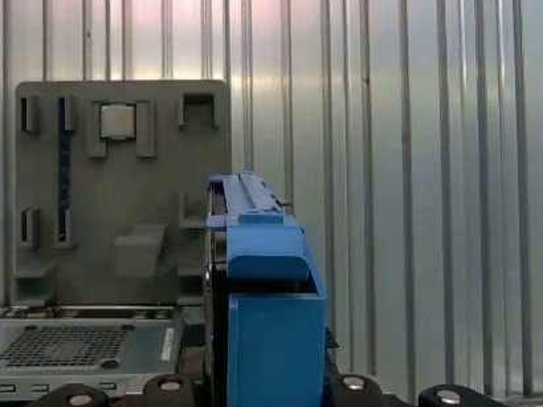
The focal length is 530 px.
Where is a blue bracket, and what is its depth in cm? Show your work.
Pixel: (278, 325)
Edge pixels: (228, 300), (324, 290)
Apparent size = sqrt((324 - 228)^2 + (300 - 290)^2) = 97 px
Physical size: about 2.1 cm
Distance from the camera = focal length * physical size / apparent size = 530 * 2.1 / 97 = 11.5 cm
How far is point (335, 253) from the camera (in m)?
0.525
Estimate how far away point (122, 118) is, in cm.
50.8
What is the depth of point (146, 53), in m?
0.526
